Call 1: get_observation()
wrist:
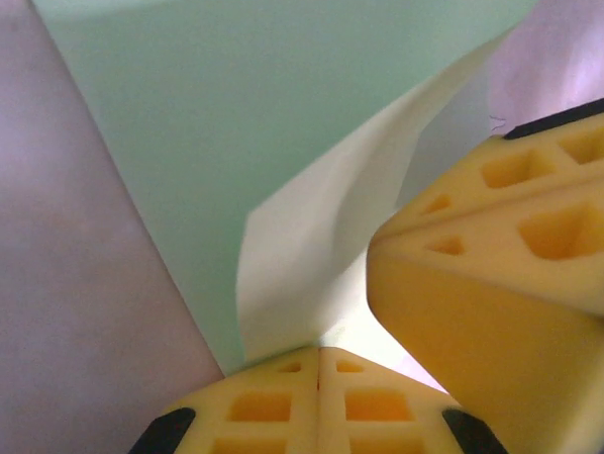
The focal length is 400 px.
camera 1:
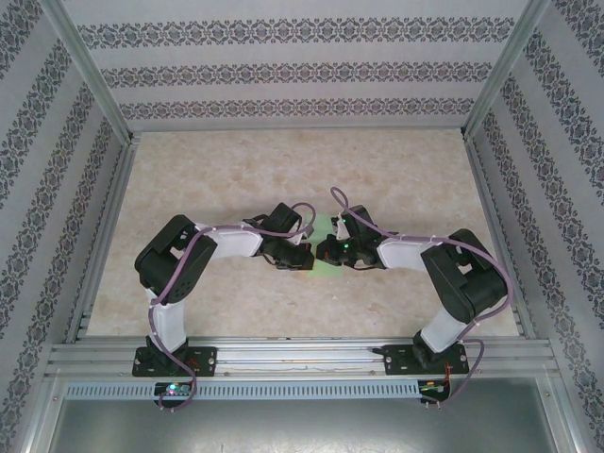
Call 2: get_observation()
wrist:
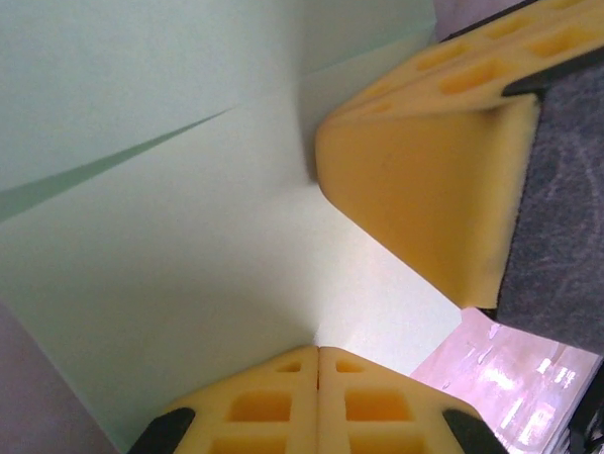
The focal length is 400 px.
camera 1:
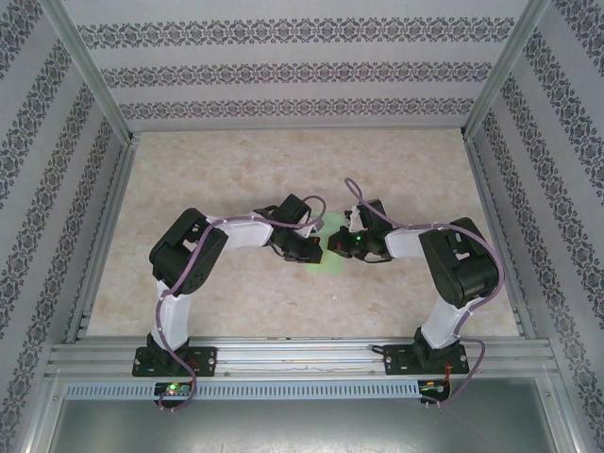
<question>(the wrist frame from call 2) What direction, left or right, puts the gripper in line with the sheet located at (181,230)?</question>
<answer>left</answer>
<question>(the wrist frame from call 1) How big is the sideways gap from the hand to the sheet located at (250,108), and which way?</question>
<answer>0.5in to the left</answer>
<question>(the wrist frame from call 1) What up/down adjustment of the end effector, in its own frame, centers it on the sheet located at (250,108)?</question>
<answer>2.3in up</answer>
